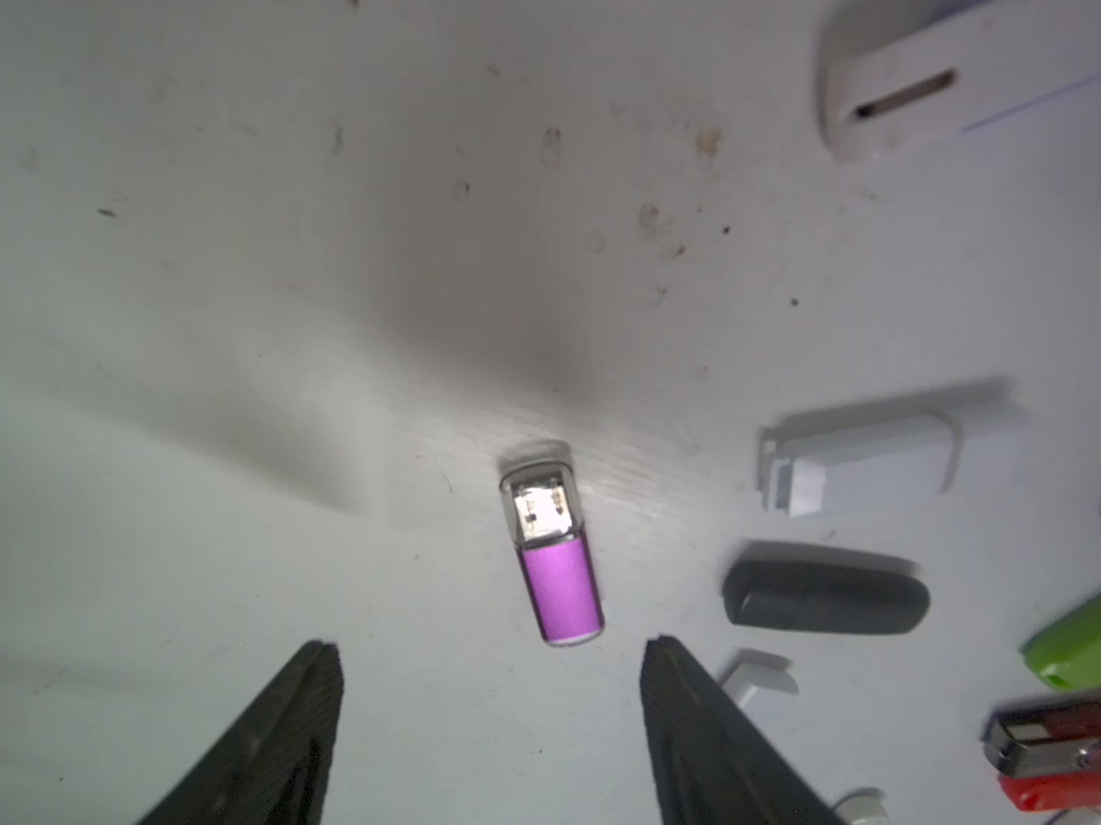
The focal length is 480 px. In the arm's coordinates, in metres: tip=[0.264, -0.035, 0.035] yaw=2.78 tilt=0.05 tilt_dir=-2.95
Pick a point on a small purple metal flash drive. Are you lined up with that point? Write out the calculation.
Small purple metal flash drive: at (552, 559)
Spot straight below the gripper: (494, 547)
Error right in the image ≈ 0.014 m
Error up in the image ≈ 0.003 m
Image right, in the arm's axes = (cos(yaw), sin(yaw)) = (cos(2.78), sin(2.78)) = (-0.935, 0.354)
Image up, in the arm's axes = (-sin(yaw), cos(yaw)) = (-0.354, -0.935)
Move = error right * image right + error up * image up = 0.014 * (-0.935, 0.354) + 0.003 * (-0.354, -0.935) = (-0.014, 0.002) m
Goal = tip + move = (0.264, -0.035) + (-0.014, 0.002) = (0.250, -0.033) m
Distance to move = sqrt((-0.014)^2 + 0.002^2) = 0.014 m
Lined up (within 0.02 m)? 0.014 < 0.02, so yes
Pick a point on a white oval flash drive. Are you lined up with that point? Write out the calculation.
White oval flash drive: at (1009, 59)
Spot straight below the gripper: (494, 547)
Error right in the image ≈ 0.084 m
Error up in the image ≈ 0.097 m
Image right, in the arm's axes = (cos(yaw), sin(yaw)) = (cos(2.78), sin(2.78)) = (-0.935, 0.354)
Image up, in the arm's axes = (-sin(yaw), cos(yaw)) = (-0.354, -0.935)
Move = error right * image right + error up * image up = 0.084 * (-0.935, 0.354) + 0.097 * (-0.354, -0.935) = (-0.113, -0.061) m
Goal = tip + move = (0.264, -0.035) + (-0.113, -0.061) = (0.151, -0.096) m
Distance to move = sqrt((-0.113)^2 + (-0.061)^2) = 0.128 m
Lined up (within 0.02 m)? 0.128 >= 0.02, so no
